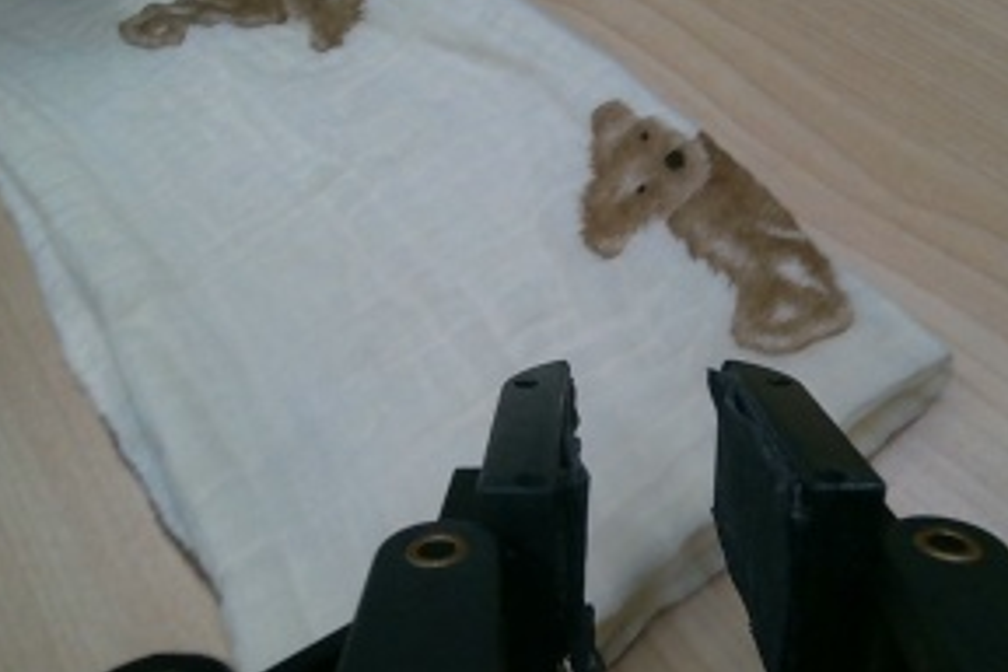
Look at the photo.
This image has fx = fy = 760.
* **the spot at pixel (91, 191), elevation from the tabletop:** 0 mm
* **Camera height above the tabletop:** 144 mm
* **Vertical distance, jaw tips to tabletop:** 41 mm
